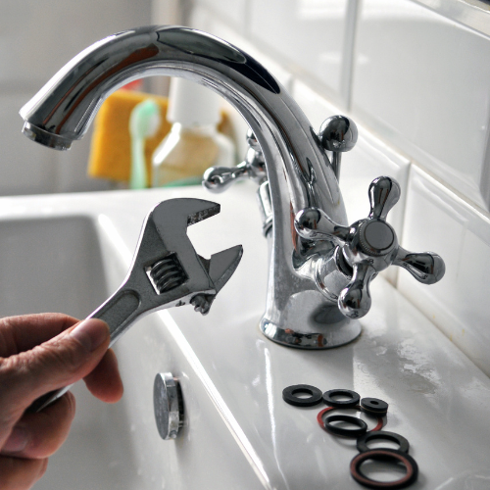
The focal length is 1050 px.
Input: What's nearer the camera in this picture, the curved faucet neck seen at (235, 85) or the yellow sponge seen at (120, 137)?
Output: the curved faucet neck
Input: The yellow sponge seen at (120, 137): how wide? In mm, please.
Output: about 82 mm
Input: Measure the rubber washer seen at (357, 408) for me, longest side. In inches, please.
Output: about 1.2 in
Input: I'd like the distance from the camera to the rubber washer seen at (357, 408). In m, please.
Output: about 0.484 m
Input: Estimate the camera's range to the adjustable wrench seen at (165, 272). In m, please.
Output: about 0.475 m
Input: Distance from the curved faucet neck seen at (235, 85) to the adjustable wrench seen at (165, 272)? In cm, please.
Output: about 9.1 cm
